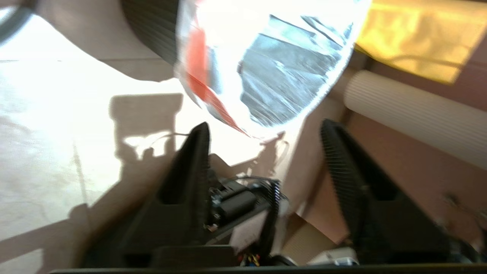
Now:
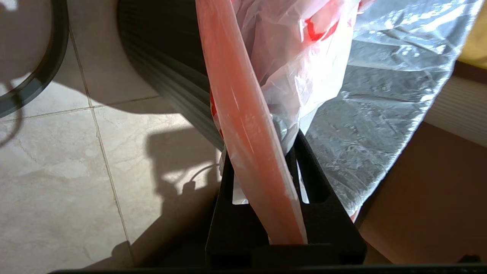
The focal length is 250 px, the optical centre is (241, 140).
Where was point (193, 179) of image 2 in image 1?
[152, 146]
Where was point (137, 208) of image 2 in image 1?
[97, 169]
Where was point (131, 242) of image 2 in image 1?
[88, 205]
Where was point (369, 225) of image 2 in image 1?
[314, 211]
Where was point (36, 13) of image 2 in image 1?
out of view
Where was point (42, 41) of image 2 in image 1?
out of view
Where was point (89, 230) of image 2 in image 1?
[47, 187]
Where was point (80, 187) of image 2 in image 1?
[41, 140]
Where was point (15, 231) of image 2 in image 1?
out of view
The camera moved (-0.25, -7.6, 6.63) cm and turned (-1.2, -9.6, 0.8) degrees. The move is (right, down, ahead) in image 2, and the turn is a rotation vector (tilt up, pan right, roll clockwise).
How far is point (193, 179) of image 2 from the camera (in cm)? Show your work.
In image 1: (152, 146)
Lens distortion: small
Corrected for the turn = (152, 146) rotated by (1.2, 9.6, -0.8) degrees = (197, 142)
Disparity in y = 142 - 179 = -37 px
Pixels from centre = 142 - 140 = 2 px
Depth = (focal length · move down - pixels from centre · move ahead) / disparity = (250 · (-7.6) - 2 · 6.63) / (-37) = (-1900 - 13.26) / (-37) = -1913.26 / (-37) = 51.7 cm
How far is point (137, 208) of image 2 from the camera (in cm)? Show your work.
In image 1: (97, 169)
Lens distortion: small
Corrected for the turn = (97, 169) rotated by (1.2, 9.6, -0.8) degrees = (149, 163)
Disparity in y = 163 - 208 = -45 px
Pixels from centre = 163 - 140 = 23 px
Depth = (focal length · move down - pixels from centre · move ahead) / disparity = (250 · (-7.6) - 23 · 6.63) / (-45) = (-1900 - 152.49) / (-45) = -2052.49 / (-45) = 45.6 cm
